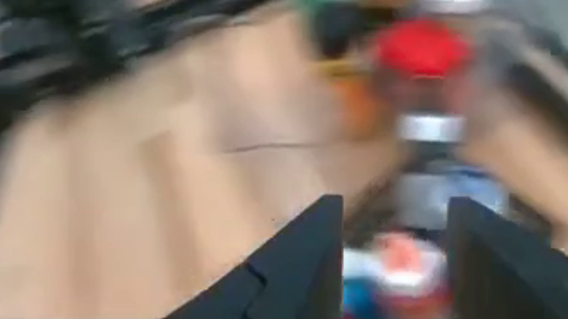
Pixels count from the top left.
the point at column 180, row 269 observed depth (centimeters):
45.6
larger camera distance the point at column 61, row 240 or the point at column 372, row 88:
point at column 61, row 240
measured depth of the point at column 294, row 147 (centimeters):
49.6
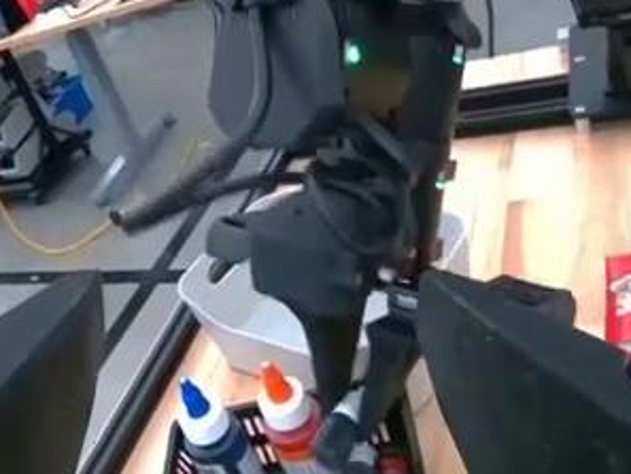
the point at column 183, row 462 observed depth (centimeters):
43.6
larger camera distance the point at column 374, row 228 or the point at column 595, row 300:
point at column 595, row 300
measured depth of the point at column 553, row 52 (centimeters):
82.7
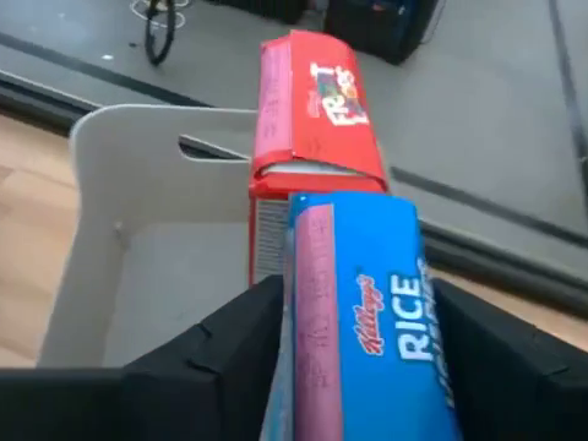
the point at column 49, row 145 observed depth (centimeters):
27.7
larger camera distance the point at column 472, row 224 or the point at column 524, row 288:
point at column 472, row 224
measured depth of the point at column 147, row 74 (centimeters):
171.5
